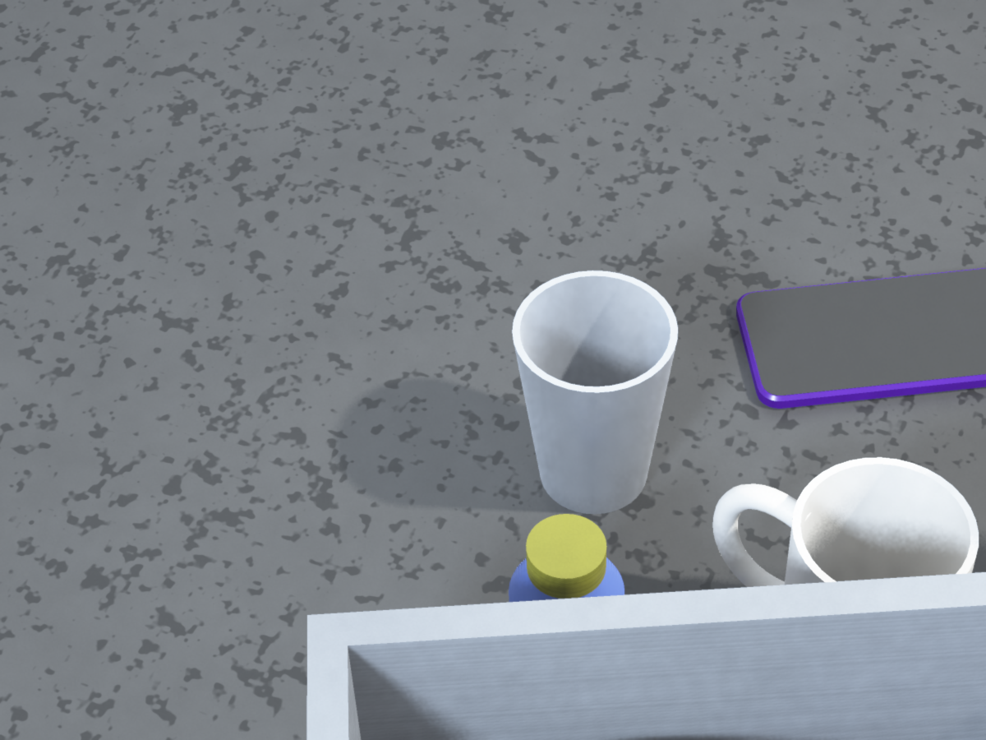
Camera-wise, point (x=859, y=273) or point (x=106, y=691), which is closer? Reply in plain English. Of point (x=859, y=273) and point (x=106, y=691), the one in front from the camera's view is point (x=106, y=691).
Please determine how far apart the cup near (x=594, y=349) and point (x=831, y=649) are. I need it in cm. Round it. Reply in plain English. A string stretched from the cup near (x=594, y=349) to point (x=831, y=649) would measure 21 cm.
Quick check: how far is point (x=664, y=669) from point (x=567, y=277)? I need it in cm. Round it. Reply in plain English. In the real scene, point (x=664, y=669) and point (x=567, y=277) are separated by 20 cm, point to point.
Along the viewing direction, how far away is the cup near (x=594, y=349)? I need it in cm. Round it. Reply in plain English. The camera's distance to the cup near (x=594, y=349) comes out to 91 cm.
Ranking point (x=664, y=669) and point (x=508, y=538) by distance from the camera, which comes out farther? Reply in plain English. Out of point (x=664, y=669) and point (x=508, y=538), the one further from the camera is point (x=508, y=538).
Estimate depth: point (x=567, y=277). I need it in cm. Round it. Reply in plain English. The range from the camera to point (x=567, y=277) is 88 cm.
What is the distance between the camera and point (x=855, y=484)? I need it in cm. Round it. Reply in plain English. The camera sees point (x=855, y=484) at a depth of 82 cm.
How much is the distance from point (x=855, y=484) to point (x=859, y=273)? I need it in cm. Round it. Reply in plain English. Between point (x=855, y=484) and point (x=859, y=273), the distance is 21 cm.
